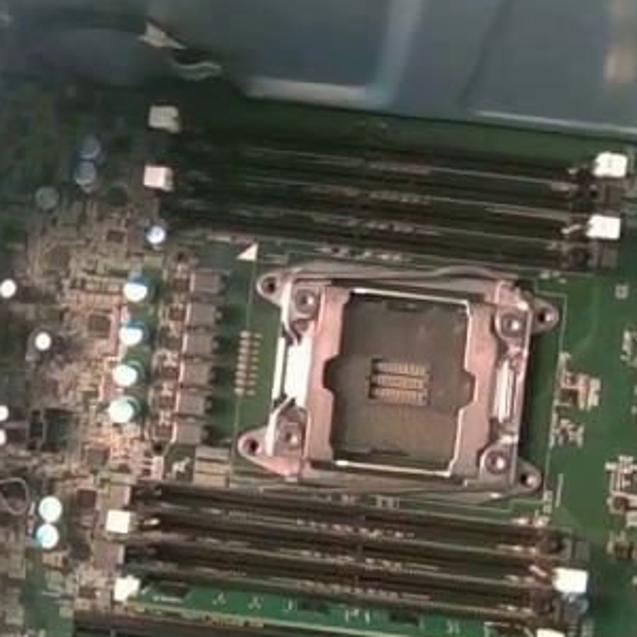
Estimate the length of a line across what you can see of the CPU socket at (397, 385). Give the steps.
Actual size ≈ 7.4 cm
Endpoints: (393, 487), (403, 273)
Size in pixels = √((403 - 393)² + (487 - 273)²) = 214 px
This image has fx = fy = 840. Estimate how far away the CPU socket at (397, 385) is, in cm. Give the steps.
Depth = focal length × actual size / size in pixels = 840 × 7.4 / 214 = 29.0 cm
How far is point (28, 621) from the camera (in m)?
0.294
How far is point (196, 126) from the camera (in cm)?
29.1
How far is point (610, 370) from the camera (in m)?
0.287
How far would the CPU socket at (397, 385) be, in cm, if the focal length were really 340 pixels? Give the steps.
Depth = focal length × actual size / size in pixels = 340 × 7.4 / 214 = 11.8 cm
